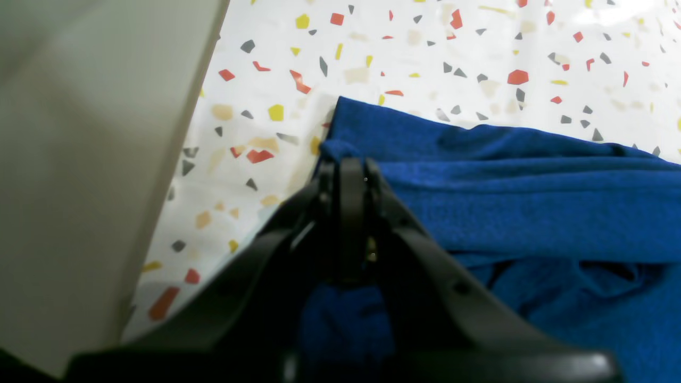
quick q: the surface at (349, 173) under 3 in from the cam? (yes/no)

no

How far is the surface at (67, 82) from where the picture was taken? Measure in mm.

About 201 mm from the camera.

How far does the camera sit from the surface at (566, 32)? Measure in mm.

It's 220 mm away.

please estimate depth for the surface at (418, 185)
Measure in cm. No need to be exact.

Estimated at 16 cm.

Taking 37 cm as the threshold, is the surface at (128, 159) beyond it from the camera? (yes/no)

no

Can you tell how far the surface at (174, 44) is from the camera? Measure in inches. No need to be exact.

Estimated at 8 in.

